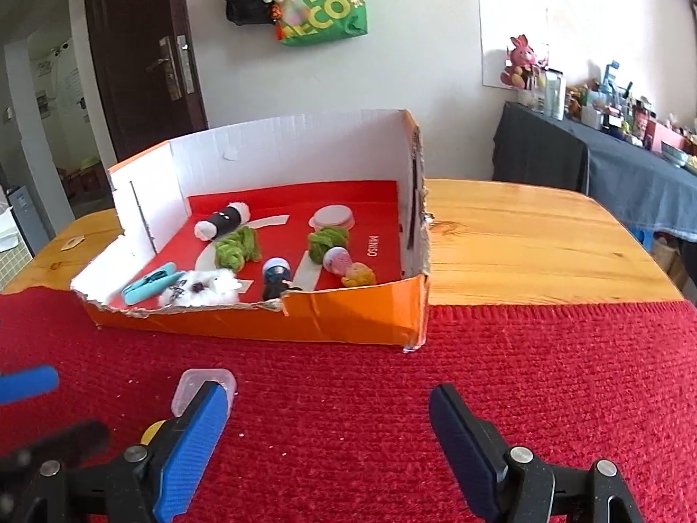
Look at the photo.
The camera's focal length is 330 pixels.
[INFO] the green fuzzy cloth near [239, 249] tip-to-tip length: 41 mm
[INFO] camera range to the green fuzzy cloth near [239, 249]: 266 mm
